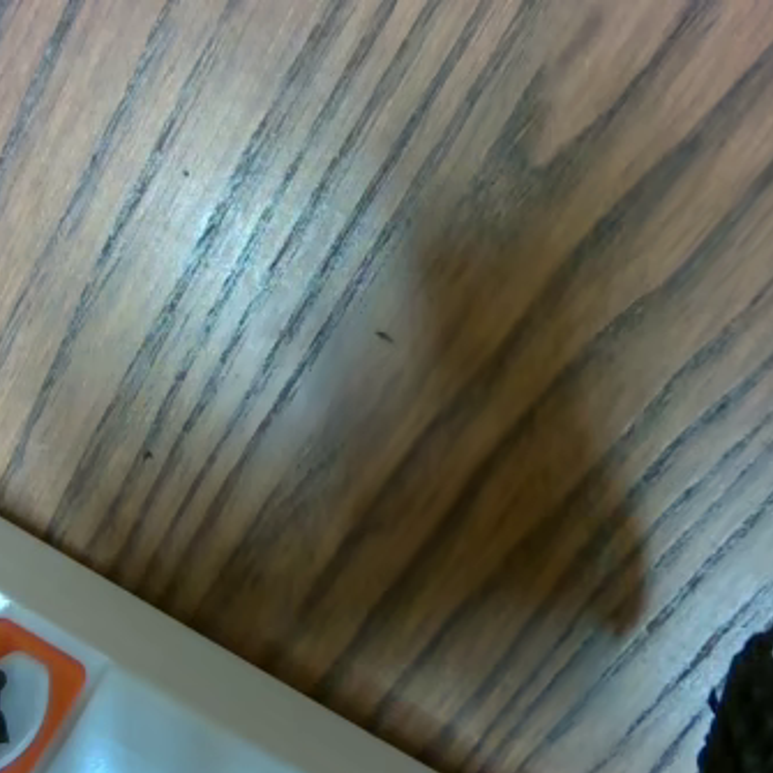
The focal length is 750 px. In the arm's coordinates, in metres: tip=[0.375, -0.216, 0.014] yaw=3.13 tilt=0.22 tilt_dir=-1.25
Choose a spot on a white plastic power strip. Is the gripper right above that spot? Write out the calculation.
White plastic power strip: pixel (185, 739)
Where the gripper would land: (371, 601)
Error right in the image ≈ -0.025 m
Error up in the image ≈ -0.012 m
Image right, in the arm's axes = (cos(yaw), sin(yaw)) = (cos(3.13), sin(3.13)) = (-1.000, 0.012)
Image up, in the arm's axes = (-sin(yaw), cos(yaw)) = (-0.012, -1.000)
Move = error right × image right + error up × image up = -0.025 × (-1.000, 0.012) + (-0.012) × (-0.012, -1.000) = (0.025, 0.012) m
Goal = tip + move = (0.375, -0.216) + (0.025, 0.012) = (0.400, -0.204) m
Length of the move = √(0.025² + 0.012²) = 0.028 m
Lined up (within 0.02 m)? 0.028 ≥ 0.02, so no
